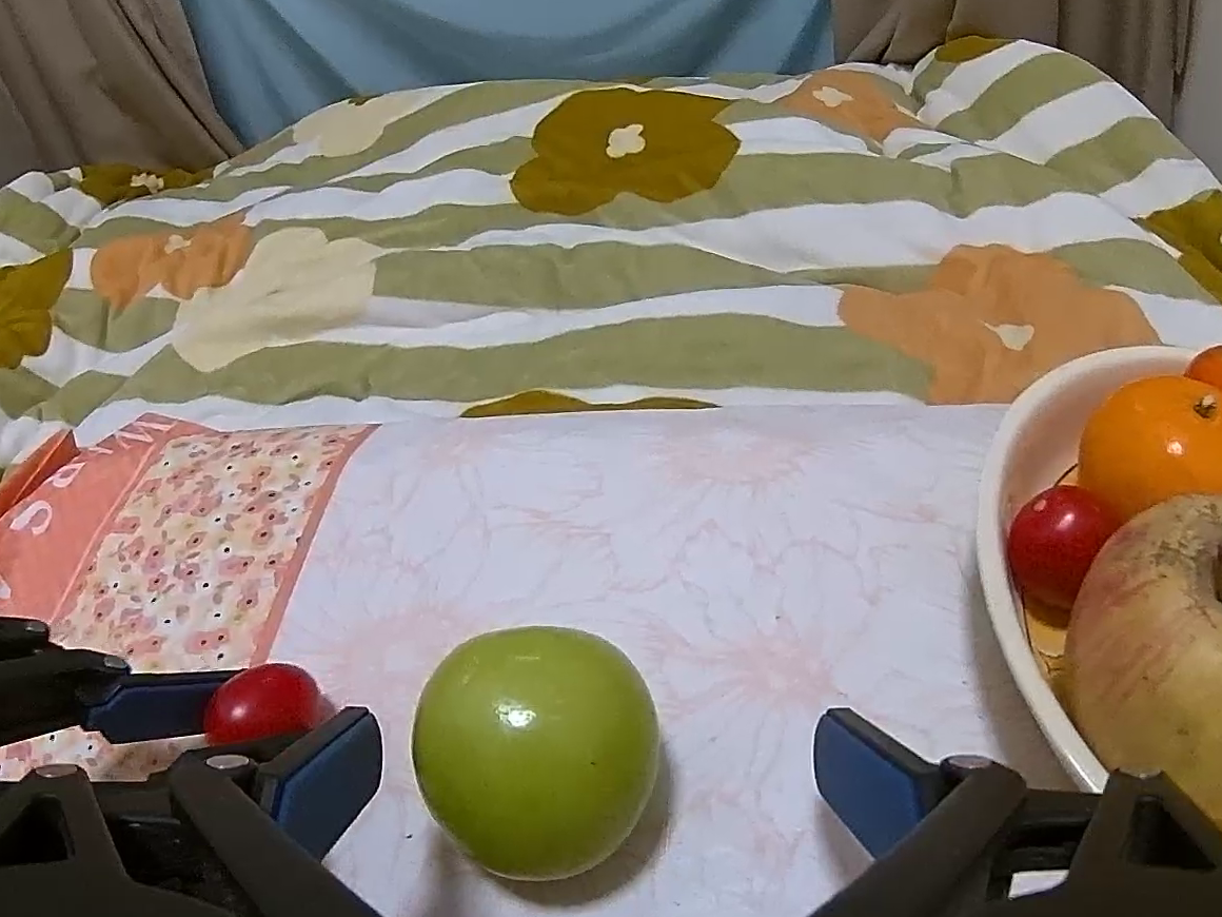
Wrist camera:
Q1. The green apple at pixel (536, 750) — how wide is it in reality? Use centimetres. Tell me briefly.
A1. Somewhere near 5.4 cm.

Q2. the depth at the orange patterned pillow? Use centimetres. Tell me briefly.
A2. The camera is 28.1 cm from the orange patterned pillow.

Q3. I'd like to know which is nearer the camera: the green apple at pixel (536, 750) or the striped flower-print quilt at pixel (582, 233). Tell me briefly.
A3. The green apple, I think.

Q4. How far does the large pale apple at pixel (1208, 649) lie from the point of view of this shot? Use centimetres. Tell me briefly.
A4. 11.3 cm from the camera.

Q5. Pick the nearer of the white bowl and the pale floral sheet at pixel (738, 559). Tell me briefly.
A5. Looks like the white bowl.

